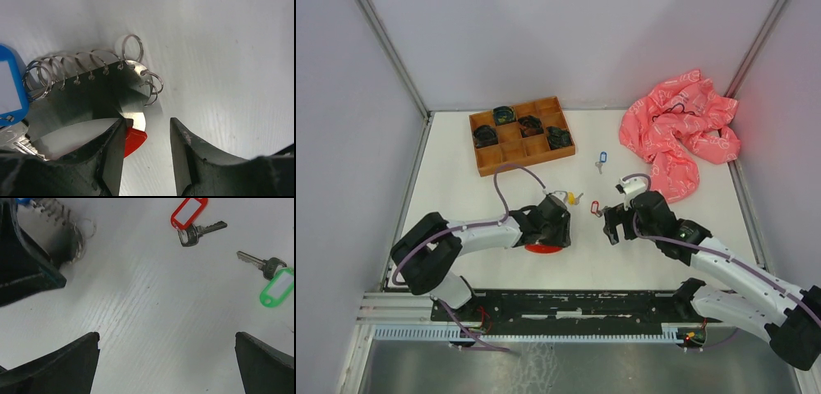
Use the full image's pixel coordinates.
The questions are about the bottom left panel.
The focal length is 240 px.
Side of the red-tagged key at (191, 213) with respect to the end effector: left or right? Right
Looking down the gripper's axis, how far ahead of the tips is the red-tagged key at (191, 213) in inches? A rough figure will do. 6in
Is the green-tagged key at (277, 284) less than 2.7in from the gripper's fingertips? No
